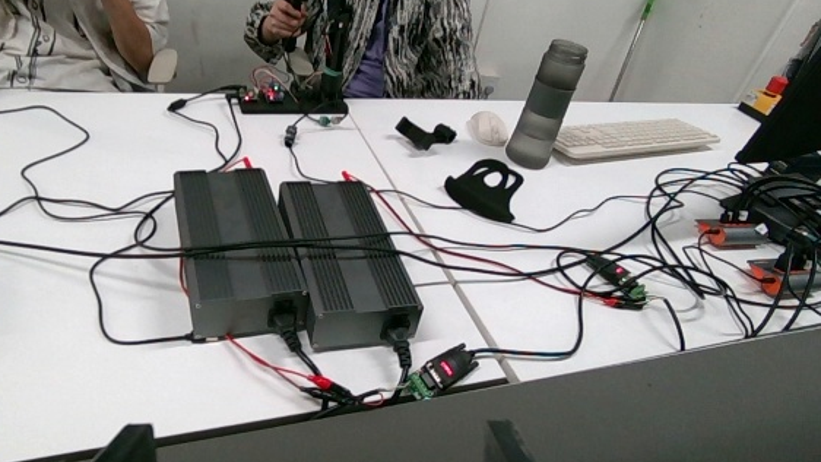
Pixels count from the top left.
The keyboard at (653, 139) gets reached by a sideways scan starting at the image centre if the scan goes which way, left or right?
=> right
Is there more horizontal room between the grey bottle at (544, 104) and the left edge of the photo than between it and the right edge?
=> yes
